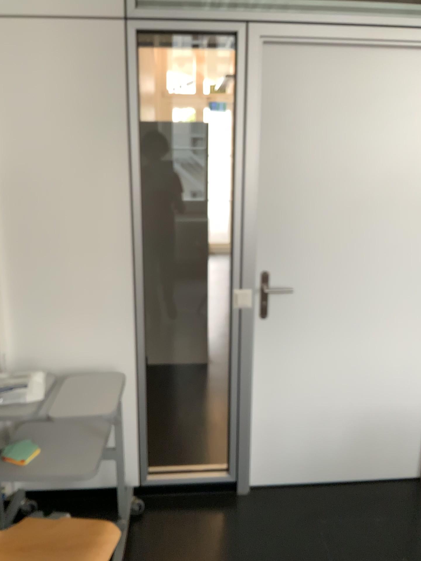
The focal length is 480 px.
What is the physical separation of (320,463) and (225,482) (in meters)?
0.49

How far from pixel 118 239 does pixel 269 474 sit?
55.2 inches

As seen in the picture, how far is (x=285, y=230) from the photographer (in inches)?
83.7

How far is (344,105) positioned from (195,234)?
1.82m

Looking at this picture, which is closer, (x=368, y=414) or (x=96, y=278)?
(x=96, y=278)

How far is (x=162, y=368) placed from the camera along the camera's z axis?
379cm

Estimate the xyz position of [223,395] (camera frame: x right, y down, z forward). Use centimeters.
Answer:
(9, 80, 334)

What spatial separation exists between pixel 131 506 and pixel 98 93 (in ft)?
6.05

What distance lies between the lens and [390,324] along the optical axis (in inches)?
89.7

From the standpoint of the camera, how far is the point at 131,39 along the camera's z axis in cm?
184

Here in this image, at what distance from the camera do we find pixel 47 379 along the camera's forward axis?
6.31 feet

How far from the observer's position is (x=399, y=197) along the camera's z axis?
213 cm

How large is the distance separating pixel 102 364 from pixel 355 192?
1364 millimetres

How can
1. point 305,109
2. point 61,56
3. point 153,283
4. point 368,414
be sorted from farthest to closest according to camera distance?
point 153,283
point 368,414
point 305,109
point 61,56

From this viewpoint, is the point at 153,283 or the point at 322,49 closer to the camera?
the point at 322,49

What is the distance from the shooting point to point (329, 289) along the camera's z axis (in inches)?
86.9

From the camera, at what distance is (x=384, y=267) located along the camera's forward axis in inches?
86.8

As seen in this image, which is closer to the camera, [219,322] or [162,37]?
[162,37]

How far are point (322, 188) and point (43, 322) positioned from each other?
136 centimetres

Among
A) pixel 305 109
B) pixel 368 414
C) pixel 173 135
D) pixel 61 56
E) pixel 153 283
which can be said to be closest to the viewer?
pixel 61 56

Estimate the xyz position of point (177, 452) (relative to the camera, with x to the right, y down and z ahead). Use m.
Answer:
(-0.18, 0.95, 2.66)

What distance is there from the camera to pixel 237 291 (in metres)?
2.14

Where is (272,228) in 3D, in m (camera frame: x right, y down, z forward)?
(0.27, -0.23, 2.12)
